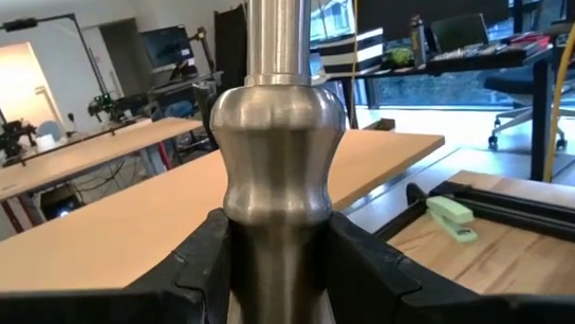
[request] Need the left-right offset of the silver stand at pixel (276,133) wrt the fingertips.
[reply] Left 0.4 cm
